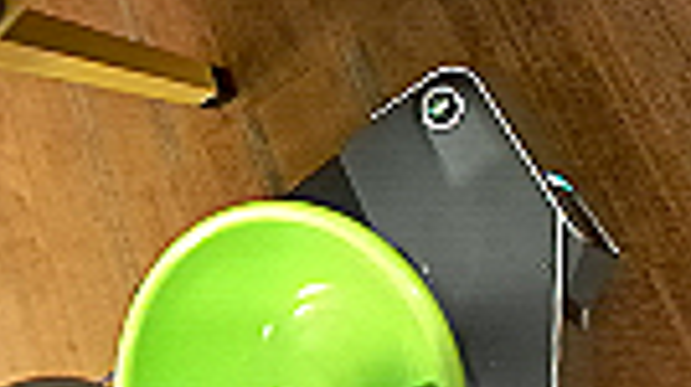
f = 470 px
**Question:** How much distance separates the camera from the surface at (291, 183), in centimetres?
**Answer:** 108.4 centimetres

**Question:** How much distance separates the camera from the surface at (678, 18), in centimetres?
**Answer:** 68.5 centimetres

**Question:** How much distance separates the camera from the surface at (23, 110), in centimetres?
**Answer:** 169.9 centimetres

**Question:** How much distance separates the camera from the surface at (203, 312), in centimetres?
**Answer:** 15.8 centimetres

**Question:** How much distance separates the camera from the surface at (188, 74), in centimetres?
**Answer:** 104.1 centimetres

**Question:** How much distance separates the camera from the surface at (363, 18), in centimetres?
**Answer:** 97.0 centimetres

